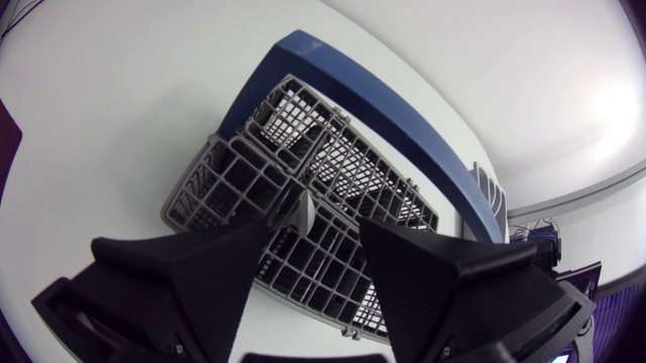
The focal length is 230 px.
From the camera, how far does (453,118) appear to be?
60.0 centimetres

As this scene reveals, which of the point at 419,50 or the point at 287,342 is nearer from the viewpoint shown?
the point at 287,342

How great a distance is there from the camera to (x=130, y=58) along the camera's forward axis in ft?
0.71

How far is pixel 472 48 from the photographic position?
434 millimetres

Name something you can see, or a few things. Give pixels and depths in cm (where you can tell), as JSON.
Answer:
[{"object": "grey cutlery basket", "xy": [333, 171]}, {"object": "flat silver cutlery handle", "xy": [306, 214], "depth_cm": 14.4}]

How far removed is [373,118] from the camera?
0.245 feet

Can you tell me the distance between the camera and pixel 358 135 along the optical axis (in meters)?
0.20

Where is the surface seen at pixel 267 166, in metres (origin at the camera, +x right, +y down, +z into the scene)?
(-0.030, 0.002, 0.149)

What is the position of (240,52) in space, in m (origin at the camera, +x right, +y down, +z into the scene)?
(-0.110, -0.169, 0.305)

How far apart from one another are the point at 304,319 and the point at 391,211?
0.17m

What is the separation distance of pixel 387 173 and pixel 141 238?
25.8 cm

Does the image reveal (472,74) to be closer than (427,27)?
No

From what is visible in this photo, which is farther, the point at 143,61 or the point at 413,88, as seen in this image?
the point at 413,88

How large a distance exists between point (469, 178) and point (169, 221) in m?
0.16

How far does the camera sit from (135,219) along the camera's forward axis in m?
0.18

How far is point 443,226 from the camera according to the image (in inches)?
16.54

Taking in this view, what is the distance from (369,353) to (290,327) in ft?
0.50

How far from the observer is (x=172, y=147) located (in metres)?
0.23
